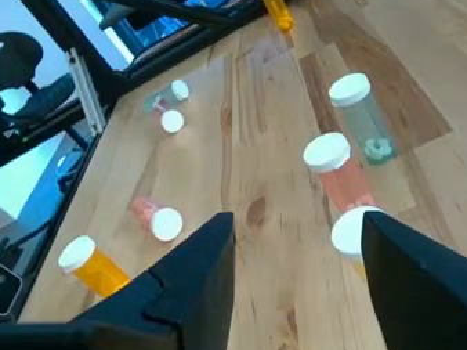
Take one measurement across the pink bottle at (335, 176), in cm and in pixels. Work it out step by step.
Actual span ≈ 2.1 cm
Edge pixels: (322, 183), (356, 166)
Span in pixels = sqrt((356 - 322)^2 + (183 - 166)^2) = 38 px
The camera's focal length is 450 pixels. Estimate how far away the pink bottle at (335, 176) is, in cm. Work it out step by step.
Depth = focal length * actual span / span in pixels = 450 * 2.1 / 38 = 24.9 cm
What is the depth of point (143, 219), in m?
0.40
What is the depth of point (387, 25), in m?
0.46
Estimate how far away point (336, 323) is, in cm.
23.8
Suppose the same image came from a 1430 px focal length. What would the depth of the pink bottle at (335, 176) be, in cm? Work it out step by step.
Depth = focal length * actual span / span in pixels = 1430 * 2.1 / 38 = 79.0 cm
